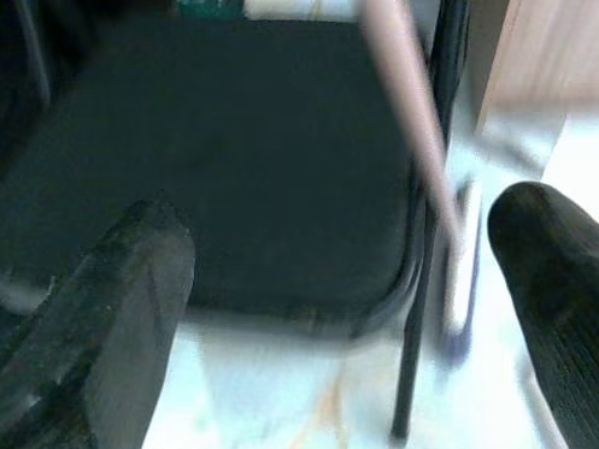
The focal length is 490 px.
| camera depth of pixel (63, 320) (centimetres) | 6.5 |
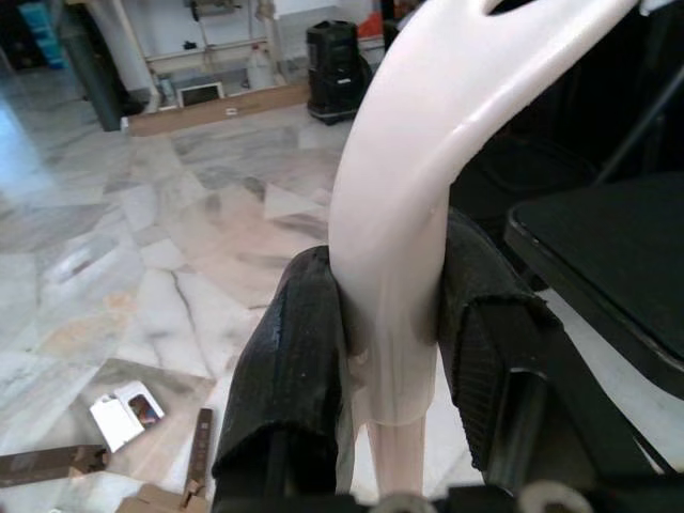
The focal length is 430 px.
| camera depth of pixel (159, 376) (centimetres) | 100.8 |
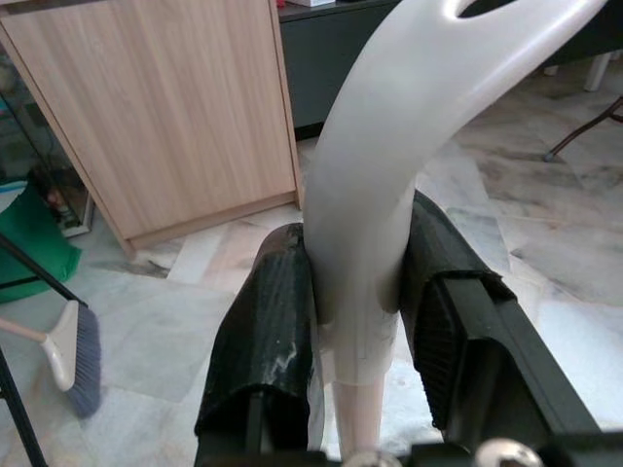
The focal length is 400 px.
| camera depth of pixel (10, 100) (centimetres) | 106.9 |
